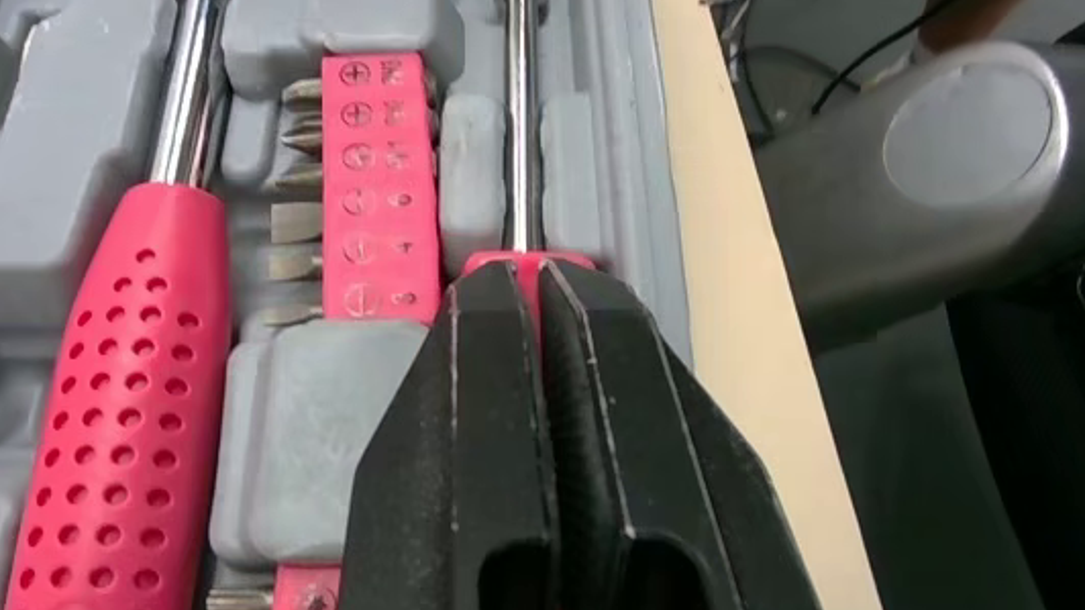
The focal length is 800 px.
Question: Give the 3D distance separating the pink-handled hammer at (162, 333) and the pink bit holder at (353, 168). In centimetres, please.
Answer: Estimated: 3.6 centimetres.

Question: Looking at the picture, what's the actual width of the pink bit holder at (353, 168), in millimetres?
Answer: 16 millimetres, roughly.

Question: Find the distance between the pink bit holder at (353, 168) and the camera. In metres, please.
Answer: Close to 0.117 metres.

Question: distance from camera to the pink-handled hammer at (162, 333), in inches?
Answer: Depth: 4.1 inches.

